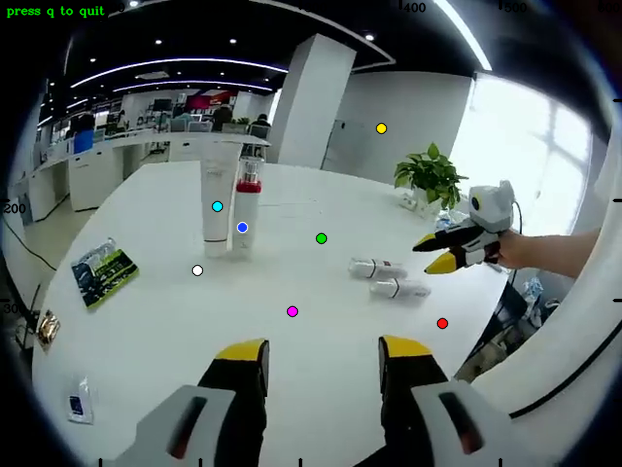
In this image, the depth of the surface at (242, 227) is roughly 0.30 m.
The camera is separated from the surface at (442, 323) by 0.31 m.
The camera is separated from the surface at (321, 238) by 0.46 m.
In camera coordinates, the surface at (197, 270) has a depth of 0.28 m.
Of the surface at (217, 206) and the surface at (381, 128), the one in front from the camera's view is the surface at (217, 206).
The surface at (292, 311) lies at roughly 0.27 m from the camera.
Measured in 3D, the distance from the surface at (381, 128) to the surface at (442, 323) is 3.10 m.
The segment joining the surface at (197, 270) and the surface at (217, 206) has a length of 0.10 m.
